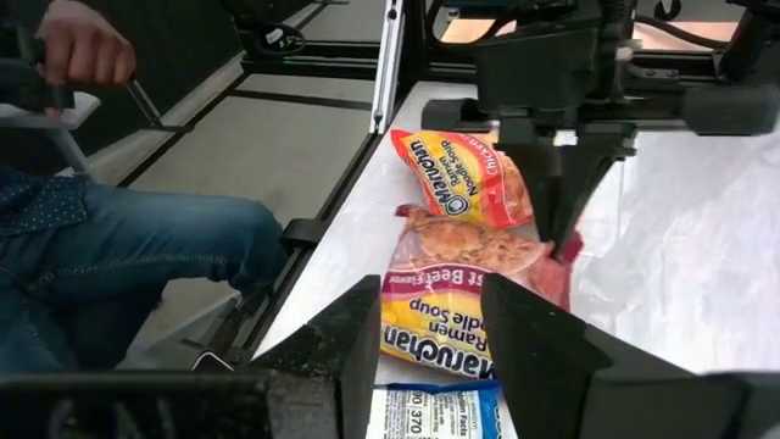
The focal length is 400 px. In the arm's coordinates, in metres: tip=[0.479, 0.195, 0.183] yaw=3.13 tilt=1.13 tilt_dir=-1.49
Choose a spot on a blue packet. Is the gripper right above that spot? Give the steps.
Blue packet: at (445, 414)
Where the gripper would land: below the image
Error right in the image ≈ -0.007 m
Error up in the image ≈ 0.012 m
Image right, in the arm's axes = (cos(yaw), sin(yaw)) = (cos(3.13), sin(3.13)) = (-1.000, 0.012)
Image up, in the arm's axes = (-sin(yaw), cos(yaw)) = (-0.012, -1.000)
Move = error right · image right + error up · image up = -0.007 · (-1.000, 0.012) + 0.012 · (-0.012, -1.000) = (0.007, -0.012) m
Target = tip + move = (0.479, 0.195) + (0.007, -0.012) = (0.486, 0.183) m
Distance to move = √(0.007² + (-0.012)²) = 0.014 m
Lined up (within 0.02 m)? 0.014 < 0.02, so yes
